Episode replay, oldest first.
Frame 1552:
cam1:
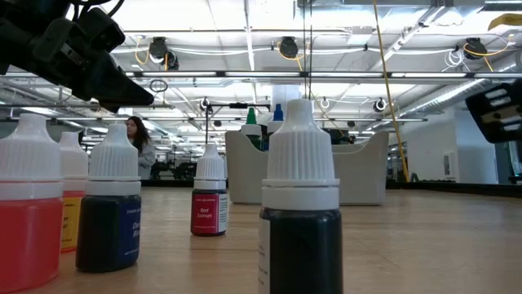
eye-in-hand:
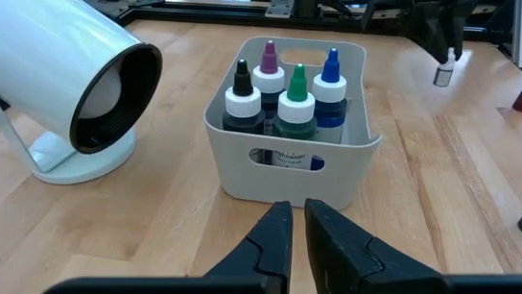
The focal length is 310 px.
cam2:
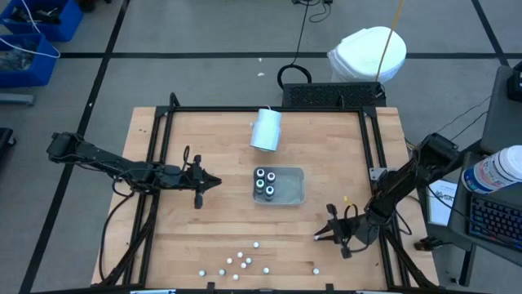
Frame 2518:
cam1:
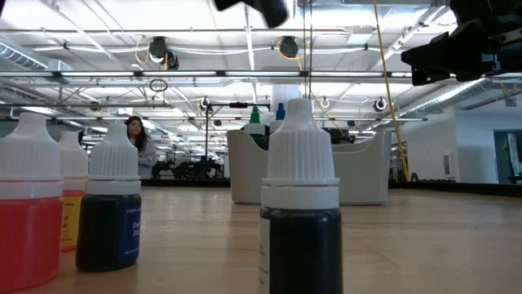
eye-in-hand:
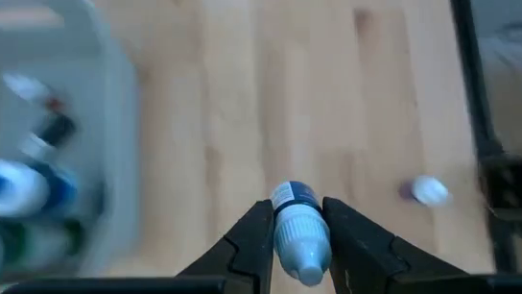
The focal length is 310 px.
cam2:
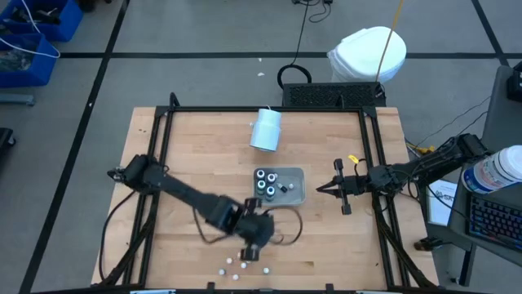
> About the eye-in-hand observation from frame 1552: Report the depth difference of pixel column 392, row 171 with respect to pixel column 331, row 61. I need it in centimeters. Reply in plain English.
The camera's distance to pixel column 392, row 171 is greater than its distance to pixel column 331, row 61 by 8.2 centimeters.
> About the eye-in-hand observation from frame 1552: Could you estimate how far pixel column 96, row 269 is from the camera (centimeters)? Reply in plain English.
The estimated depth of pixel column 96, row 269 from the camera is 22.1 centimeters.
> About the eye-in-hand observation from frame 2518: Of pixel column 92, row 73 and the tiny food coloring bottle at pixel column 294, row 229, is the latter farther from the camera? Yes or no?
no
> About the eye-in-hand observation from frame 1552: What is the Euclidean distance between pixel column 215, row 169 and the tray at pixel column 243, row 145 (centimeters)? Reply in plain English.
The distance of pixel column 215, row 169 from the tray at pixel column 243, row 145 is about 9.0 centimeters.
